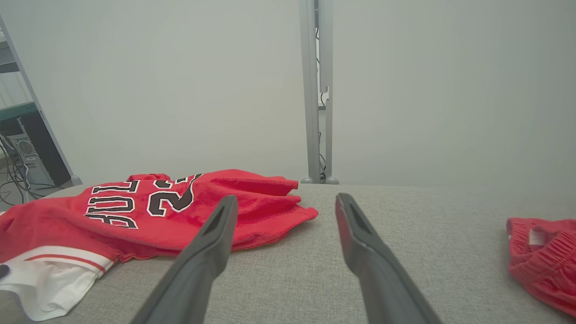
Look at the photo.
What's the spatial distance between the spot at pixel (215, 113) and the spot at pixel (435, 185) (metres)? 0.655
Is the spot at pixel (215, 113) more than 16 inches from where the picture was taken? yes
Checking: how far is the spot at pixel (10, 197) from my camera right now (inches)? 53.4
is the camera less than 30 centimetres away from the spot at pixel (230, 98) no
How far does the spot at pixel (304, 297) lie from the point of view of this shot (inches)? 8.3
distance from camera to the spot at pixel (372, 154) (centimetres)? 68.1
